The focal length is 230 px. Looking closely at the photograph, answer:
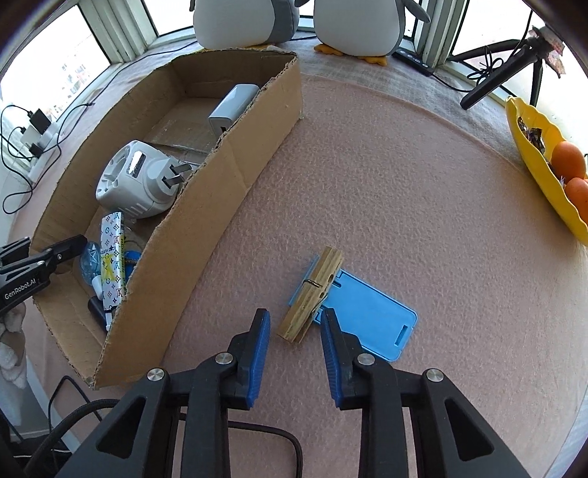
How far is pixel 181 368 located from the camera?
0.13 m

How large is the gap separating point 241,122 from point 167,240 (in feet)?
0.23

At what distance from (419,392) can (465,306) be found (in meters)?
0.11

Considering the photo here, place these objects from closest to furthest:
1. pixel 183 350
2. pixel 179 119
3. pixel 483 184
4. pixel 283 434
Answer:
1. pixel 283 434
2. pixel 183 350
3. pixel 483 184
4. pixel 179 119

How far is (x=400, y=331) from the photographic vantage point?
0.409ft

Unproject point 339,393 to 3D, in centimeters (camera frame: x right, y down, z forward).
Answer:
(1.5, 5.1, 6.3)

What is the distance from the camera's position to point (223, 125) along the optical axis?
0.490 feet

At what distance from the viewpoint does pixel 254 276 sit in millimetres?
147

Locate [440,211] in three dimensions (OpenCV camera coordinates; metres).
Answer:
(0.116, -0.024, 0.155)

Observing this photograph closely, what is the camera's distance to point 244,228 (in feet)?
0.52

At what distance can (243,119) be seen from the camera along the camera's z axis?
0.359 feet

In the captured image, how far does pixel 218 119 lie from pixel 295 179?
74 millimetres

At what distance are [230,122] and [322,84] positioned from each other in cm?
13.9

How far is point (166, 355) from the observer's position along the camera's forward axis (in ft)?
0.43

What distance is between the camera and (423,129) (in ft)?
0.61

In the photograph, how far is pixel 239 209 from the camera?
165 mm

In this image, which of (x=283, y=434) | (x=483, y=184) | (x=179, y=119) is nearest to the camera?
(x=283, y=434)

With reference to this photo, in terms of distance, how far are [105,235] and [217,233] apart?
0.09 meters

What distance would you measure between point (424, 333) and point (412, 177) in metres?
0.12

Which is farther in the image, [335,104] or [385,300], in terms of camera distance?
[335,104]

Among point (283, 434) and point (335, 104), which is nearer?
point (283, 434)

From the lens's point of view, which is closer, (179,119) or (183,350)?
(183,350)

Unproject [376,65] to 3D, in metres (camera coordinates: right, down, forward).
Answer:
(0.113, -0.244, 0.237)
